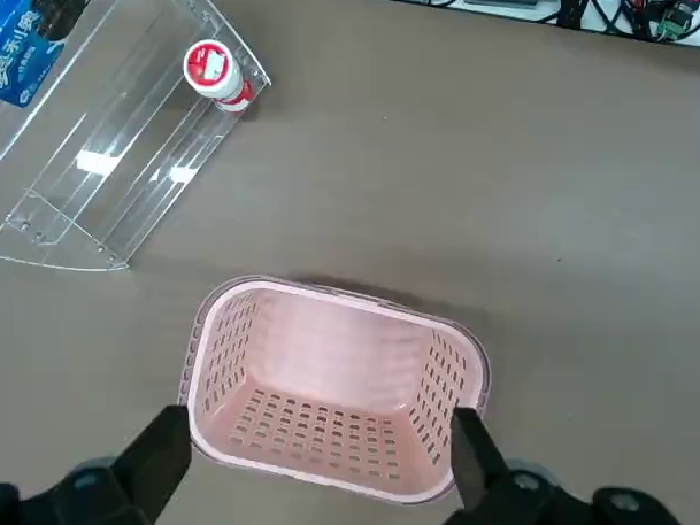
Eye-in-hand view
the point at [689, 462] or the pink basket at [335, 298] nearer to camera pink basket at [335, 298]
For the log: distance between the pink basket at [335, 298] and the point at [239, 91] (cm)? 26.6
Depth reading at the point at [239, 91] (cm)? 51.1
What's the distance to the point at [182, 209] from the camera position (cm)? 59.9
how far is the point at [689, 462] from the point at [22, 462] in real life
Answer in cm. 95.4
